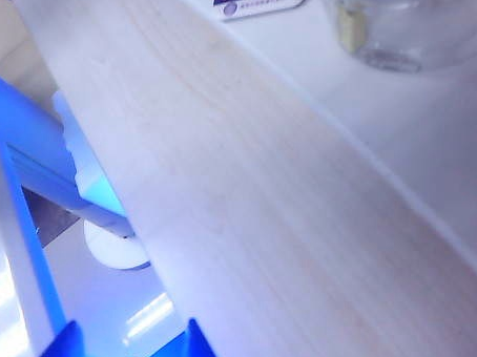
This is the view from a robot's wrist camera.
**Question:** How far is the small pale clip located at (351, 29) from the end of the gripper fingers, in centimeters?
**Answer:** 24.7cm

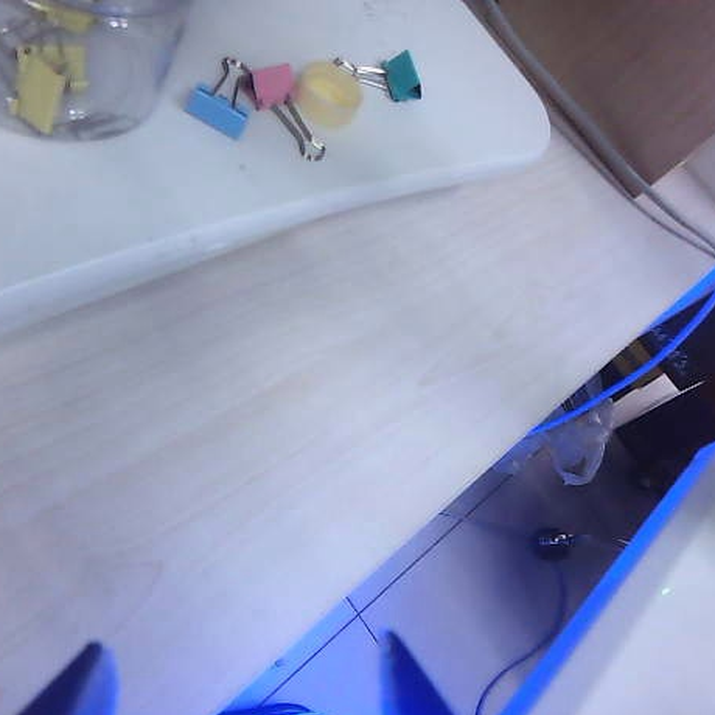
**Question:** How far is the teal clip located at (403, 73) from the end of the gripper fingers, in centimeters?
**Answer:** 35.8cm

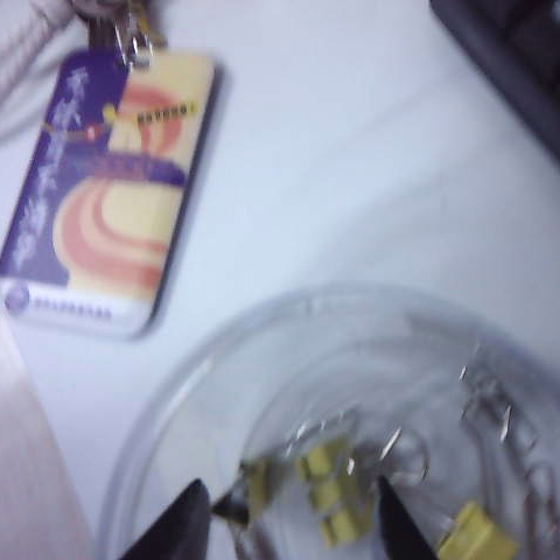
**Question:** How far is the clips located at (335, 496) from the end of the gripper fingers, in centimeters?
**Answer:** 5.9cm

